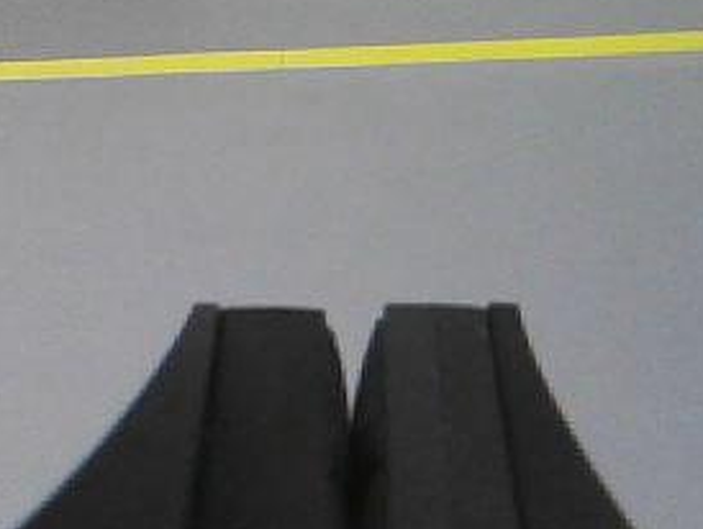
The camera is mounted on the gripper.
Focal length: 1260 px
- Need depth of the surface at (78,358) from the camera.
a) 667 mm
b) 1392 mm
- b
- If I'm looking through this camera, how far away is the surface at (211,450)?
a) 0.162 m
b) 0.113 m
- b
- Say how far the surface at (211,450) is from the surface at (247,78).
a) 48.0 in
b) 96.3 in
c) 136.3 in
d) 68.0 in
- d
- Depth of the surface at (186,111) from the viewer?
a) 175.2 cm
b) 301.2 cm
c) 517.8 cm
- a
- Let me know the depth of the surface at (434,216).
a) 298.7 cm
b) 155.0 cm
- b
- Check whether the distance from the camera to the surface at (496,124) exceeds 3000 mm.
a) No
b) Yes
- a
